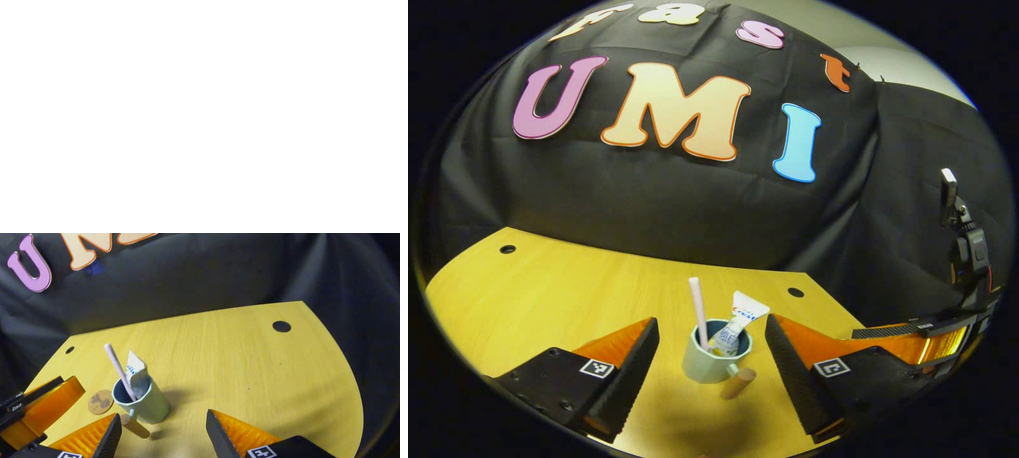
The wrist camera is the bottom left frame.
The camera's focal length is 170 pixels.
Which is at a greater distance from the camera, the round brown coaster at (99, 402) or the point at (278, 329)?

point at (278, 329)

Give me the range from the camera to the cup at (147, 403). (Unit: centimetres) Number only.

23.7

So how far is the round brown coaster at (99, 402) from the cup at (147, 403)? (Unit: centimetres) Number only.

17.8

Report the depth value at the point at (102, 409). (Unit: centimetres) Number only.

30.1

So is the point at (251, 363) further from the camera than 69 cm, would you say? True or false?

False

